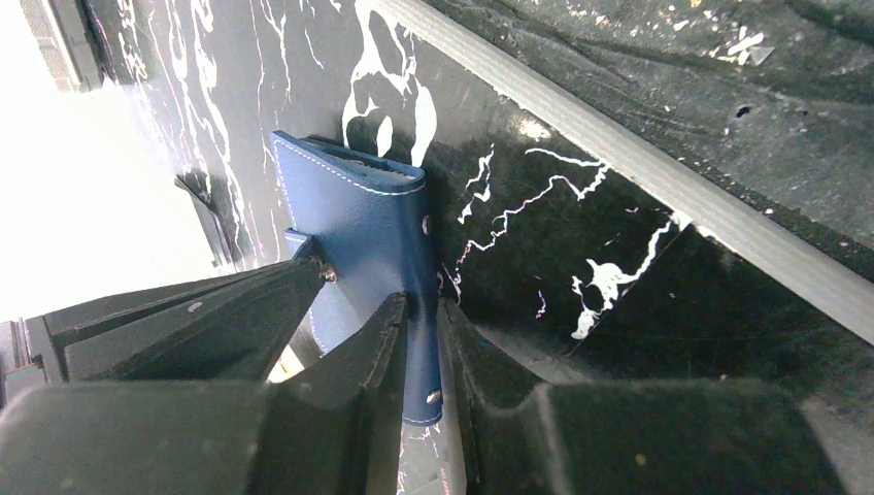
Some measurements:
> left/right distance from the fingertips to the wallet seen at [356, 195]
2.0cm to the left
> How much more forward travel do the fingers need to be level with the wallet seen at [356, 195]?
1.7cm
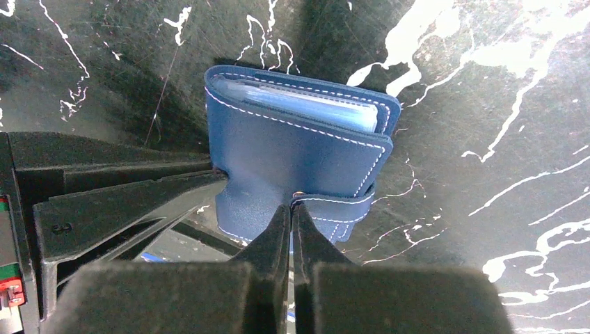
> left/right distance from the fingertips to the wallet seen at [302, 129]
0.5cm to the right
